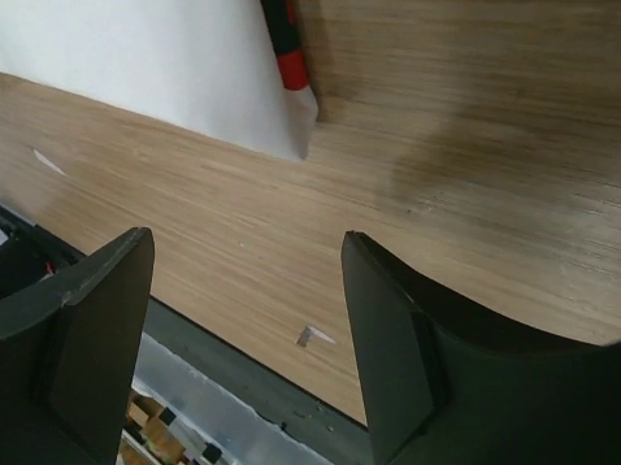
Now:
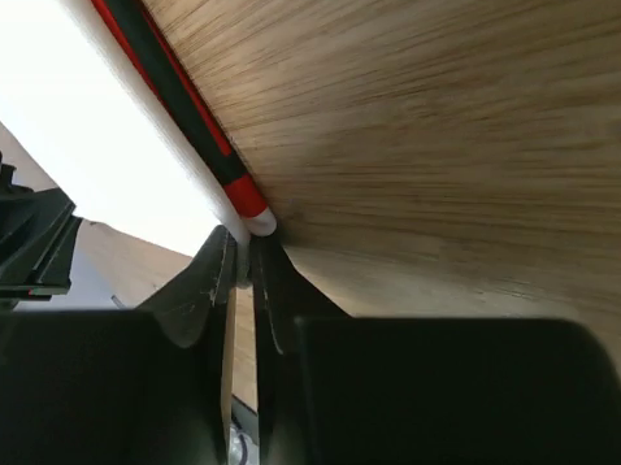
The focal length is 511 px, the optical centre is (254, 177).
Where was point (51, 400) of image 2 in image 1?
on the gripper
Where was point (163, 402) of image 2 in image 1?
on the gripper
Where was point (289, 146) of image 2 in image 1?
[382, 25]
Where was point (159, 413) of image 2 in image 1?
on the gripper
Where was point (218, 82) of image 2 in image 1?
out of view
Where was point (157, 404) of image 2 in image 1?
on the gripper
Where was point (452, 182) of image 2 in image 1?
[569, 84]
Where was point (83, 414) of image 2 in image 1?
on the gripper
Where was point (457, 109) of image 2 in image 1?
out of view
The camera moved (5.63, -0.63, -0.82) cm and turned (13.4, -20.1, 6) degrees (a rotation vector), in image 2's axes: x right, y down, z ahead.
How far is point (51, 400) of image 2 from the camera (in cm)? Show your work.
Same point in image 1: it moves with the camera, so can't triangulate
Depth ~ 3.1 cm
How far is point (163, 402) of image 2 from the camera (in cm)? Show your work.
Same point in image 1: it moves with the camera, so can't triangulate
Depth ~ 5.0 cm
